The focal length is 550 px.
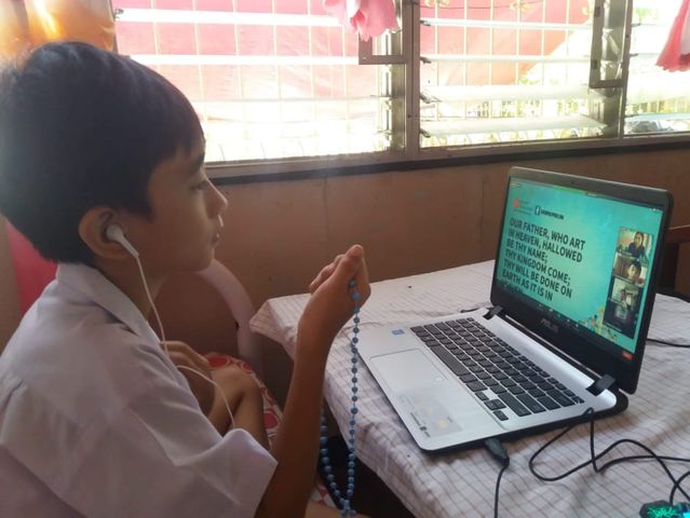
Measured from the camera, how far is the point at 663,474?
65 cm

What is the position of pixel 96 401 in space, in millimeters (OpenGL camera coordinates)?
(-247, -142, -547)

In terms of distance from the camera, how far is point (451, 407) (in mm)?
764

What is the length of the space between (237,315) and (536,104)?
1.28 meters

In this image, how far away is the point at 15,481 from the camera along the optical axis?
57 cm

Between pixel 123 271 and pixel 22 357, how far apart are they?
15cm

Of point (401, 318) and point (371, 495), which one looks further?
point (371, 495)

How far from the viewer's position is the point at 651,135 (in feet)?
6.80

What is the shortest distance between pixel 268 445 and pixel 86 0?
94cm

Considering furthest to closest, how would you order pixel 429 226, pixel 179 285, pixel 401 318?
pixel 429 226 → pixel 179 285 → pixel 401 318

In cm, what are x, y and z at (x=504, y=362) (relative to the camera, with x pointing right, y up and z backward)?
(26, -17, -89)

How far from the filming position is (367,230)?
172 cm

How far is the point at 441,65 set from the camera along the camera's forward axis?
1.73m

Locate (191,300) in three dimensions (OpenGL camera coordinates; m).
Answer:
(-0.43, -0.12, -1.55)

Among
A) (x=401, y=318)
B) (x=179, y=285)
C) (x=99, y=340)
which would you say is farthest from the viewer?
(x=179, y=285)

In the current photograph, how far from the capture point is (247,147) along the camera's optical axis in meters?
1.58

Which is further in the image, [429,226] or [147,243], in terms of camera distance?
[429,226]

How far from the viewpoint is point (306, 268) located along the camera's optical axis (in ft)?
5.47

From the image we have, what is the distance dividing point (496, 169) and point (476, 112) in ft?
0.66

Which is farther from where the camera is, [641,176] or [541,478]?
[641,176]

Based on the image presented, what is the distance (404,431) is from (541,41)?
1.61 meters

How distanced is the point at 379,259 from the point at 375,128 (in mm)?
415

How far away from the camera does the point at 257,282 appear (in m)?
1.62
